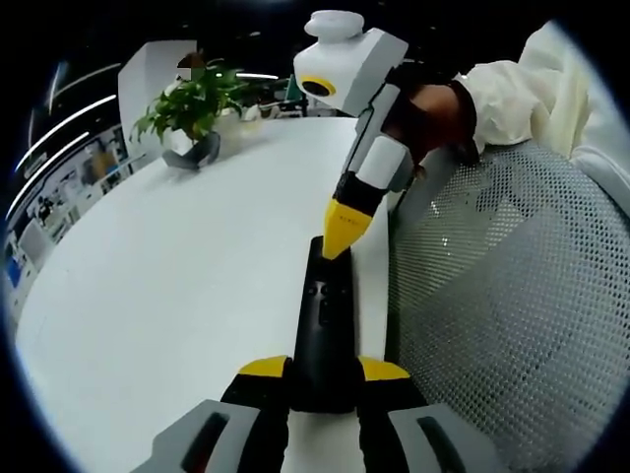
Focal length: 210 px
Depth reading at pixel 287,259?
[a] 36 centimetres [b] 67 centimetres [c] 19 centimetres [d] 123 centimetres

c

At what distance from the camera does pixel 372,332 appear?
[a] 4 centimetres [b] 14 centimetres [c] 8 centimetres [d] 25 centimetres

b

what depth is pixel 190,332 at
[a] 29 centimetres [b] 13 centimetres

b

